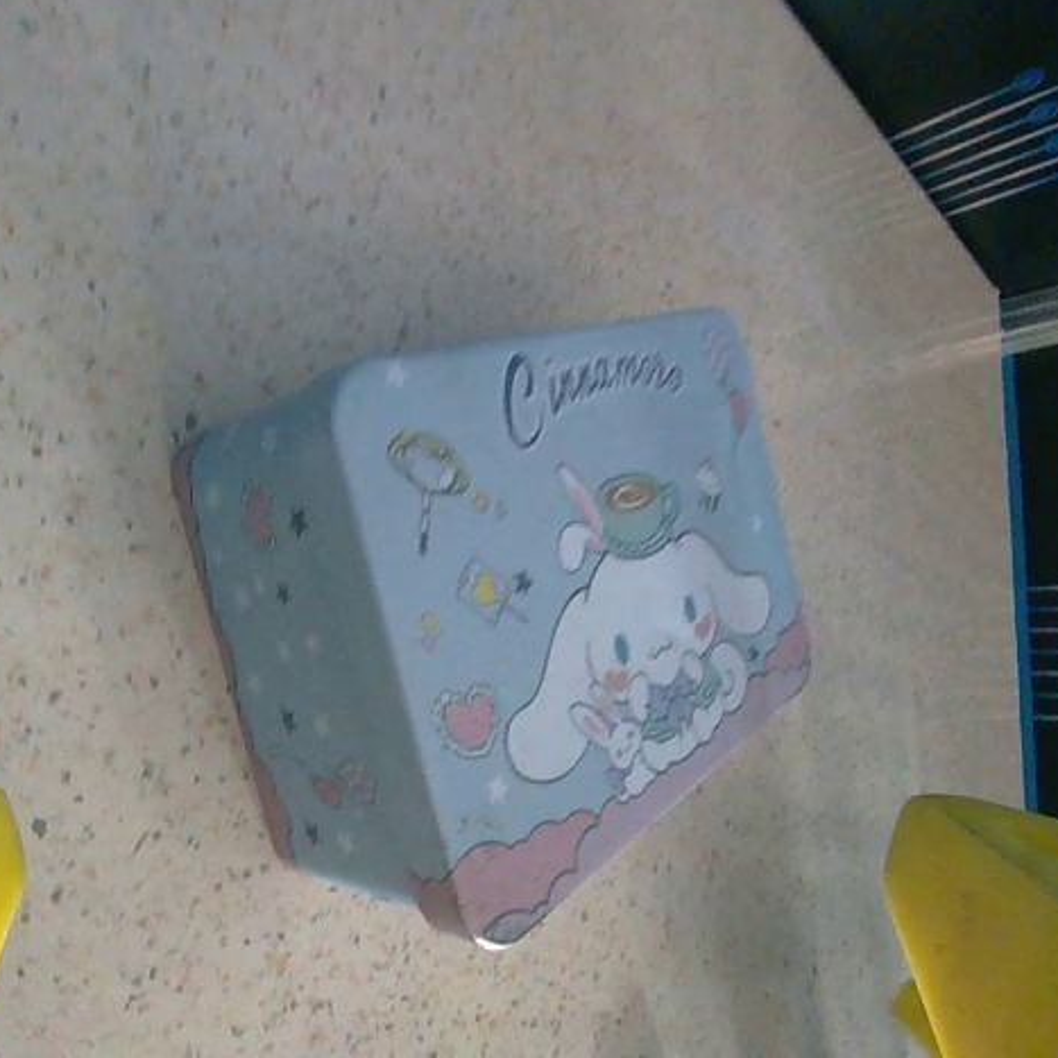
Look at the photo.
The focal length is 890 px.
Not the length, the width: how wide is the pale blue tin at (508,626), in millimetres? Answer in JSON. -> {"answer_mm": 127}
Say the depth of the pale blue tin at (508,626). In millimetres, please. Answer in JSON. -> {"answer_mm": 199}
